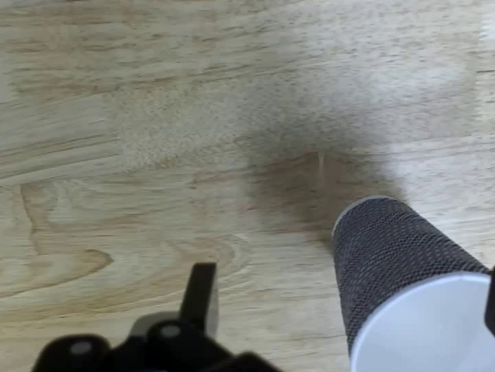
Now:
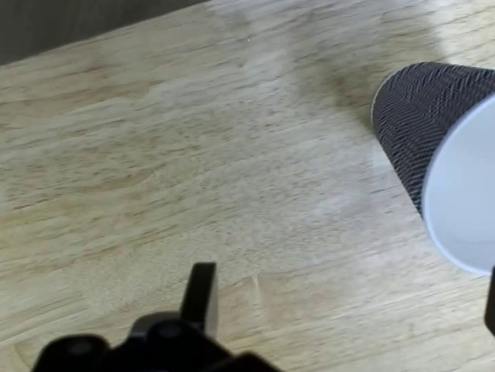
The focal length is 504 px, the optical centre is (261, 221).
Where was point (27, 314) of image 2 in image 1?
[47, 147]
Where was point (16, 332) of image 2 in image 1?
[28, 169]
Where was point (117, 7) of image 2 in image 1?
out of view
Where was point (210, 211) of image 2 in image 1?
[291, 55]
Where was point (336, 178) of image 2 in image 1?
[443, 44]
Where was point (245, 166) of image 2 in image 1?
[345, 4]
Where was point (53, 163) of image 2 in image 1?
out of view
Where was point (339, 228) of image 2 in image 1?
[431, 111]
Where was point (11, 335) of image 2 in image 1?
[20, 172]
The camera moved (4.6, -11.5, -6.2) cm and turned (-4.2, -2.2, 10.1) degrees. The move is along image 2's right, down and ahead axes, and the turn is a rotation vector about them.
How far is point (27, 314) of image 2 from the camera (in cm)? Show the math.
In image 1: (47, 147)
Lens distortion: small
Corrected for the turn = (47, 147) rotated by (4.2, 2.2, -10.1) degrees = (54, 148)
Disparity in y = 148 - 314 = -166 px
Pixels from centre = 148 - 221 = -73 px
Depth = (focal length × move down - pixels from centre × move ahead) / disparity = (504 × (-11.5) - (-73) × (-6.2)) / (-166) = (-5796 - 452.6) / (-166) = -6248.6 / (-166) = 37.6 cm
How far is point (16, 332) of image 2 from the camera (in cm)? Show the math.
In image 1: (28, 169)
Lens distortion: small
Corrected for the turn = (28, 169) rotated by (4.2, 2.2, -10.1) degrees = (41, 173)
Disparity in y = 173 - 332 = -159 px
Pixels from centre = 173 - 221 = -48 px
Depth = (focal length × move down - pixels from centre × move ahead) / disparity = (504 × (-11.5) - (-48) × (-6.2)) / (-159) = (-5796 - 297.6) / (-159) = -6093.6 / (-159) = 38.3 cm
